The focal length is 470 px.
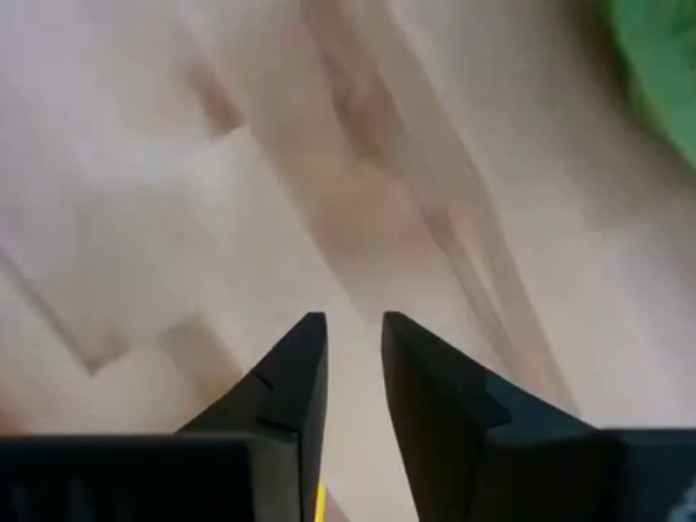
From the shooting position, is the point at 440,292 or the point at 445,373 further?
the point at 440,292

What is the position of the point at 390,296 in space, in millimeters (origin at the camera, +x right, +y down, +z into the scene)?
(17, 15, 196)

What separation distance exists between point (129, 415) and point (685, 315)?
250mm

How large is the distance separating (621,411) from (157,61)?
252 millimetres

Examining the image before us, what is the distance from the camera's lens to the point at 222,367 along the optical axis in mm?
186

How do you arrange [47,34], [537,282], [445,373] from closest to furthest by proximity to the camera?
[445,373] < [47,34] < [537,282]

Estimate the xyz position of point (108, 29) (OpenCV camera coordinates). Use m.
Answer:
(-0.081, -0.078, 0.155)

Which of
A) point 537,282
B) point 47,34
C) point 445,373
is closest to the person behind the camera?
point 445,373

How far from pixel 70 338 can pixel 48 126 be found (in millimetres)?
78

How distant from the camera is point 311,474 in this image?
0.074 meters

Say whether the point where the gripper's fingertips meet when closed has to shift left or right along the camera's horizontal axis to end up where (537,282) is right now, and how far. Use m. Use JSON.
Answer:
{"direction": "right", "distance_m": 0.077}

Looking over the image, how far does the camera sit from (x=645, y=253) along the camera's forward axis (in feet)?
0.699

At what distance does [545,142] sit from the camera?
0.194 metres

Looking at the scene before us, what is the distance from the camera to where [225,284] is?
0.592 feet

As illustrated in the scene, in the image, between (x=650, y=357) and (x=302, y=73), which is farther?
(x=650, y=357)

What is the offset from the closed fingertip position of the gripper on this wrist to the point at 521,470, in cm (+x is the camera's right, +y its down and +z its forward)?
(1.3, 0.3, -6.0)

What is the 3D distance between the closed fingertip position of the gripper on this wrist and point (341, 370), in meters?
0.092

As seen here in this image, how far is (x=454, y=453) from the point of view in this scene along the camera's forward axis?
6.7cm

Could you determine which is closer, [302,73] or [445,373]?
[445,373]

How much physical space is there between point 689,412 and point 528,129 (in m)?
0.164

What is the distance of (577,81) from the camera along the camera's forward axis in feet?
0.617

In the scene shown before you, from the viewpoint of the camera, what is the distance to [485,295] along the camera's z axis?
20.5cm

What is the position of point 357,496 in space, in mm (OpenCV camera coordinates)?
(4, 106, 211)

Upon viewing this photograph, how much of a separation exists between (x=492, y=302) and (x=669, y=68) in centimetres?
10.4

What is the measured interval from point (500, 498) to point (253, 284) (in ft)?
0.462

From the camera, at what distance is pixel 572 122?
0.631ft

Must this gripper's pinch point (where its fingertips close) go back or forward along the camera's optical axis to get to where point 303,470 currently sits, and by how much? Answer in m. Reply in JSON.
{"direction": "back", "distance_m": 0.044}
